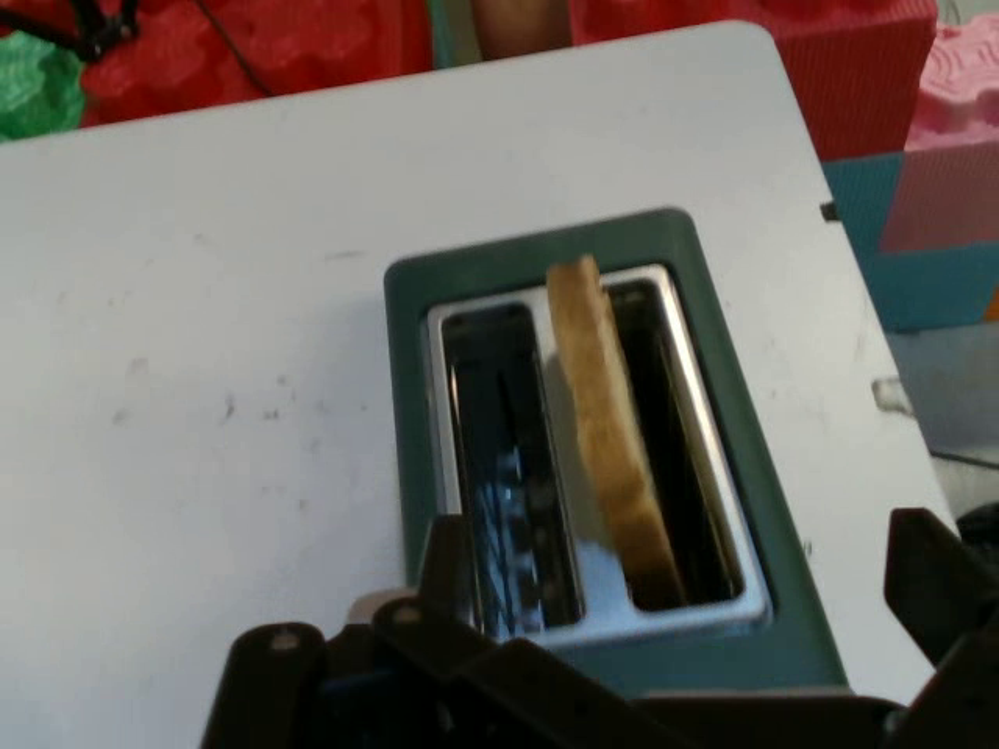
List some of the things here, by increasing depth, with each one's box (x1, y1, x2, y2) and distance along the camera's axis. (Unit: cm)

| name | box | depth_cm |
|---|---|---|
| bread slice | [546, 256, 685, 609] | 27.1 |
| green toaster | [384, 209, 846, 698] | 40.6 |
| red foam block | [81, 0, 432, 123] | 83.4 |
| red foam block | [570, 0, 937, 161] | 83.8 |
| pink foam block | [882, 14, 999, 253] | 96.2 |
| teal foam block | [823, 153, 999, 332] | 110.3 |
| teal foam block | [426, 0, 454, 69] | 114.8 |

